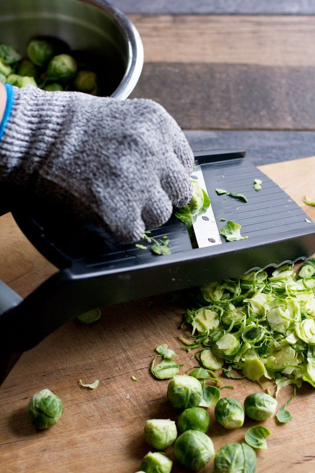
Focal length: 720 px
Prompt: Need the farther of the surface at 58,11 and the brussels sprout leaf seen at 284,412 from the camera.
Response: The surface at 58,11

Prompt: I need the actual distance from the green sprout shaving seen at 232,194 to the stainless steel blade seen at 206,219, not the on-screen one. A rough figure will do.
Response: Approximately 5 centimeters

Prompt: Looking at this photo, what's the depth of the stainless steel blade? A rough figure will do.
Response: Approximately 66 centimeters

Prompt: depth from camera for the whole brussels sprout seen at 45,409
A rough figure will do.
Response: Approximately 59 centimeters

